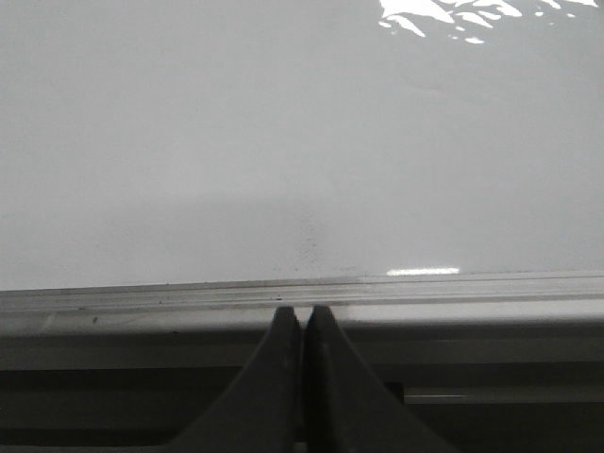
- Need depth of the spot at pixel column 134, row 63 from the camera.
- I'd say 21 cm.
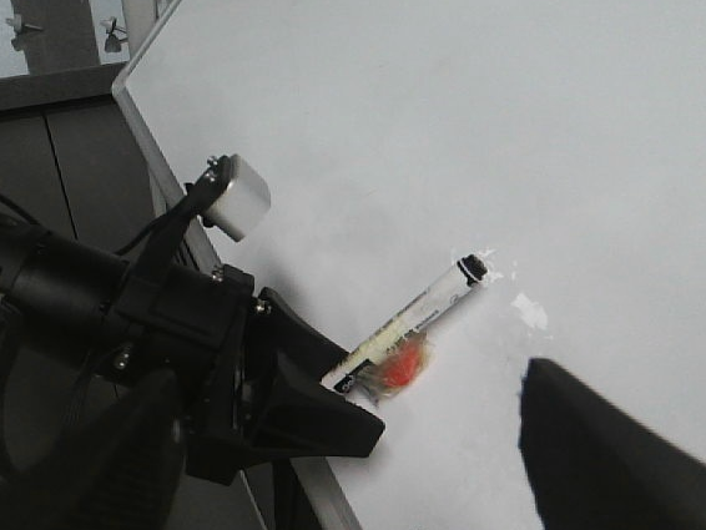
- Need depth of the spot at pixel column 342, row 442 from the camera.
- I'd say 30 cm.
